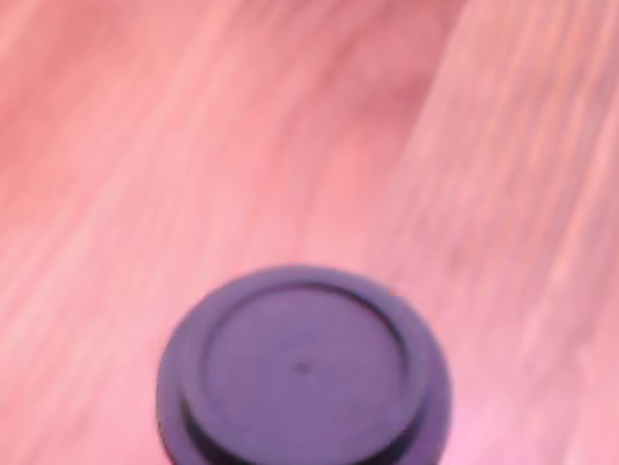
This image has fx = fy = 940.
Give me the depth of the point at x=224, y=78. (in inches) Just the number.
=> 7.7
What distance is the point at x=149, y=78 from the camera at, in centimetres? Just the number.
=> 19.6
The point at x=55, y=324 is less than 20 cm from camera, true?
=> yes
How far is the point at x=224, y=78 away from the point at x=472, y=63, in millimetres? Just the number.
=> 52
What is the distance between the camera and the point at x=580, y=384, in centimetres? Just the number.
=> 16.2
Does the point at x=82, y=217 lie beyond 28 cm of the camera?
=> no
